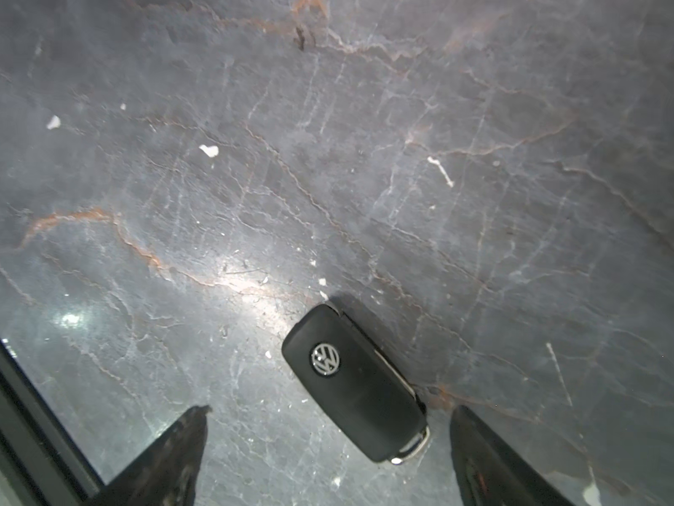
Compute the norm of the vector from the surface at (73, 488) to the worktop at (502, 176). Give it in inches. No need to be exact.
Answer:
11 inches.
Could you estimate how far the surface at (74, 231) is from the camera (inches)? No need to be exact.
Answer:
7 inches.
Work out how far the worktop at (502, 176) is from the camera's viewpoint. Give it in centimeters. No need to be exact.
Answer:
12 centimeters.
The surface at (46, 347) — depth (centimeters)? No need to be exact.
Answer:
18 centimeters.
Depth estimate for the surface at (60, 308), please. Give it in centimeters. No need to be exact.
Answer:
17 centimeters.
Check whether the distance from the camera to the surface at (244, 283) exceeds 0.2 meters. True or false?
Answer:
False.
